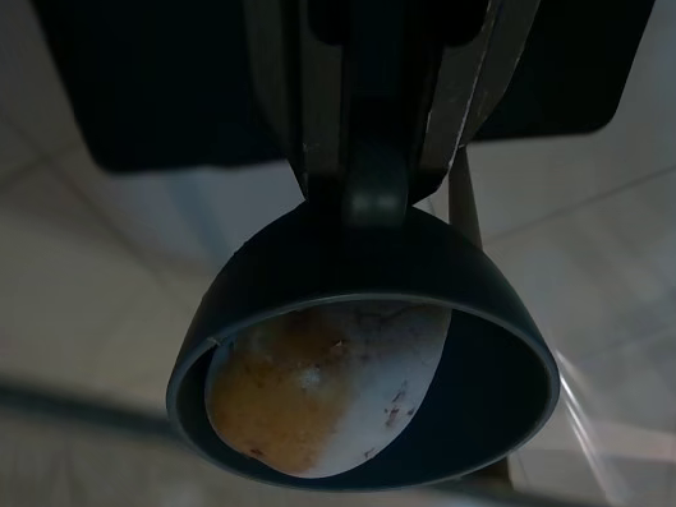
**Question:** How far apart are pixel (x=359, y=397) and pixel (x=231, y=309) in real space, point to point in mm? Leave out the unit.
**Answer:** 37

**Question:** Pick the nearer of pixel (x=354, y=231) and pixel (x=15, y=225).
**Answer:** pixel (x=354, y=231)

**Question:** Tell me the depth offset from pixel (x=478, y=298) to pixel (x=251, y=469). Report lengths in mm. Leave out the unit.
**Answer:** 52

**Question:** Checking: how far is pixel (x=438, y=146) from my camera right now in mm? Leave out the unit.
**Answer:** 80

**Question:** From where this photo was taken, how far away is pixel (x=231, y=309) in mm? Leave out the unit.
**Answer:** 92

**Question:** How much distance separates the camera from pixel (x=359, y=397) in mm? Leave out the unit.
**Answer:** 110

